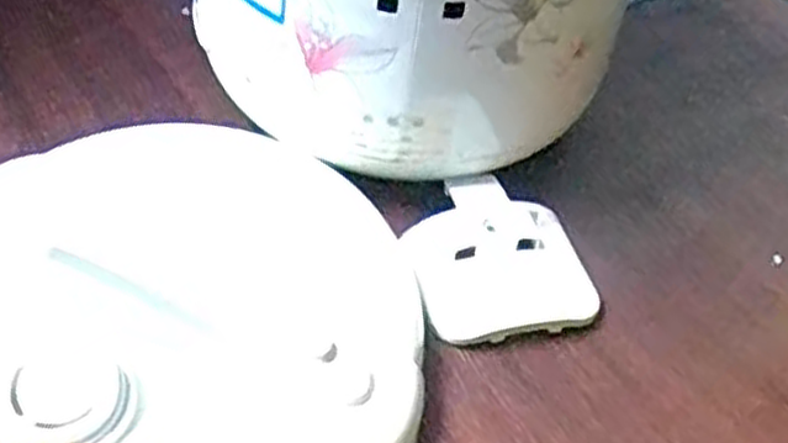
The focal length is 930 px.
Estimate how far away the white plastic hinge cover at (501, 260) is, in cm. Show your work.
Edges: (465, 178), (518, 335)
True span ~ 7.2 cm
Span in pixels = sqrt((518 - 465)**2 + (335 - 178)**2) = 166 px
Distance = focal length * true span / span in pixels = 930 * 7.2 / 166 = 40.3 cm
